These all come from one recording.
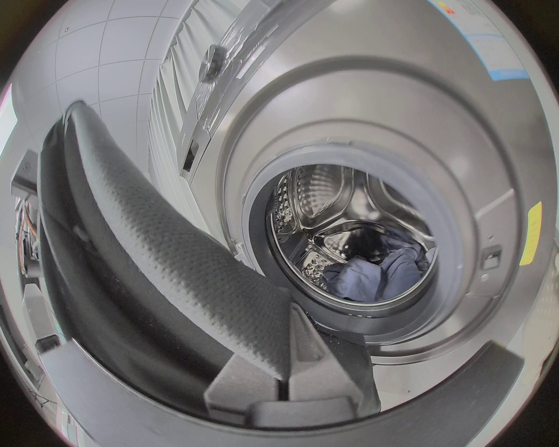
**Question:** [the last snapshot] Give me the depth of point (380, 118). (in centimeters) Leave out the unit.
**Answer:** 8.9

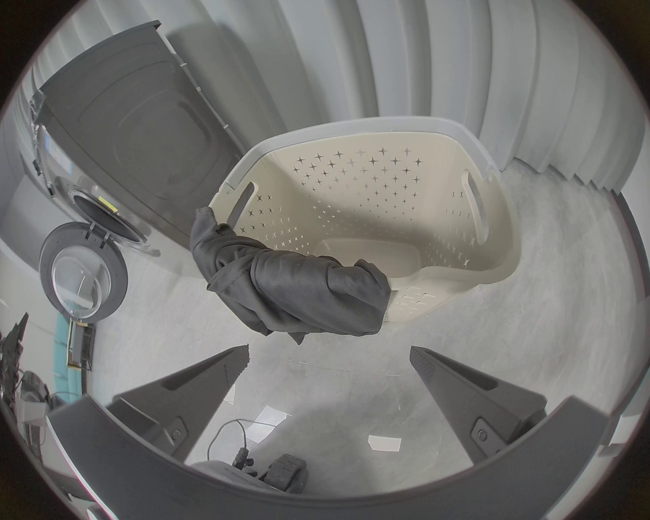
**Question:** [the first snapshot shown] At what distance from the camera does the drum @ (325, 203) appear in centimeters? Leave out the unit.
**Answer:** 46.9

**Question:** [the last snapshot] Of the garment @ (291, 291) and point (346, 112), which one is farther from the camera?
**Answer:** point (346, 112)

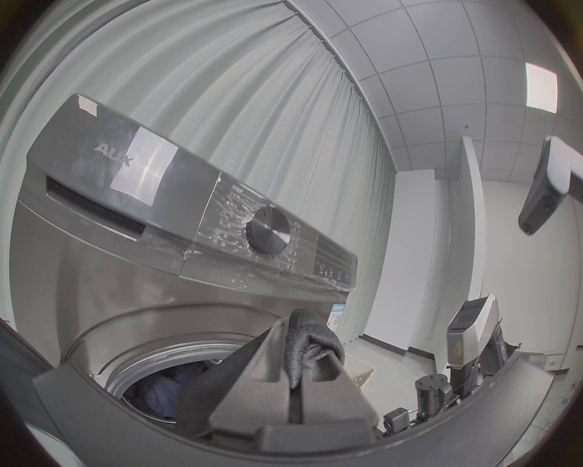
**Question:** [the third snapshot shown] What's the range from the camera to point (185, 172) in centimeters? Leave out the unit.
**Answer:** 14.0

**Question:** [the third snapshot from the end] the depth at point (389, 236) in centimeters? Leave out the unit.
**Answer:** 39.7

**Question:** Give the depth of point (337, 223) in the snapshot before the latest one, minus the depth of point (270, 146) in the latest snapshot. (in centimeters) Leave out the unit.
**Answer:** -29.5

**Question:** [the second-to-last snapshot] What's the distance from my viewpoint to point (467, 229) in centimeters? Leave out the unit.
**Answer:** 19.4

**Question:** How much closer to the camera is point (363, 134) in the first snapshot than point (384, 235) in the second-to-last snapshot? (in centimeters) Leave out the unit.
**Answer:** 38.0

